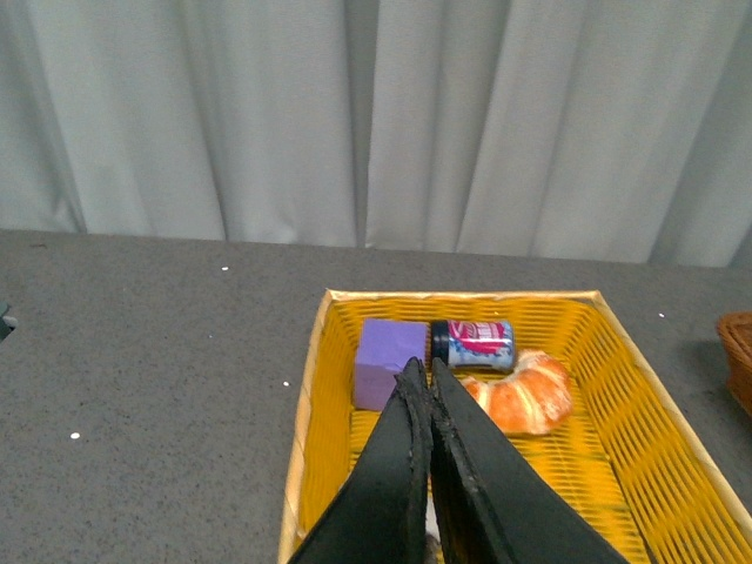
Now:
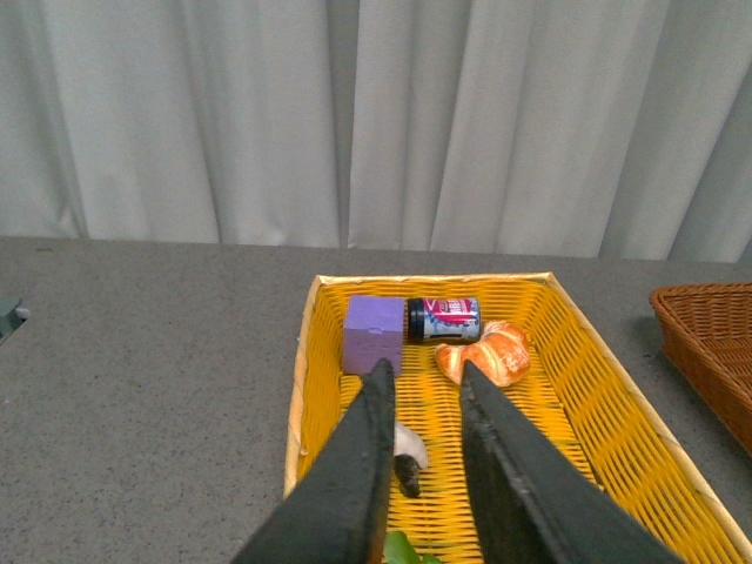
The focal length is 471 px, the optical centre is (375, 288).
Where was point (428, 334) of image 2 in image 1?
[453, 363]
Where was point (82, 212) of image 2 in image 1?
[79, 205]
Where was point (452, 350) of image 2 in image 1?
[481, 388]
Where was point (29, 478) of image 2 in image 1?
out of view
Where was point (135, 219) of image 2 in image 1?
[135, 213]
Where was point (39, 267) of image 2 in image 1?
[32, 267]
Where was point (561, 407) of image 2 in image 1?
[607, 459]
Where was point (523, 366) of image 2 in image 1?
[565, 412]
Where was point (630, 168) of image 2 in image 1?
[693, 163]
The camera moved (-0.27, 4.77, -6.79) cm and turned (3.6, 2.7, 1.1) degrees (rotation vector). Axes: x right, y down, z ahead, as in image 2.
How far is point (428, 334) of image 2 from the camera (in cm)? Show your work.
Same point in image 1: (453, 363)
Lens distortion: small
Corrected for the turn = (453, 363) rotated by (-3.6, -2.7, -1.1) degrees = (433, 392)
Shift in y = 392 − 334 = 58 px
Pixels from centre = 392 − 288 = 104 px
Depth = (focal length × move down − pixels from centre × move ahead) / shift = (471 × 4.77 − 104 × (-6.79)) / 58 = (2246.67 − (-706.16)) / 58 = 2952.83 / 58 = 50.9 cm
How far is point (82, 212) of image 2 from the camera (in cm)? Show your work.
Same point in image 1: (79, 205)
Lens distortion: small
Corrected for the turn = (79, 205) rotated by (-3.6, -2.7, -1.1) degrees = (49, 239)
Shift in x = 49 − 82 = -33 px
Pixels from centre = 49 − 375 = -326 px
Depth = (focal length × move right − pixels from centre × move ahead) / shift = (471 × (-0.27) − (-326) × (-6.79)) / (-33) = (-127.17 − 2213.54) / (-33) = -2340.71 / (-33) = 70.9 cm
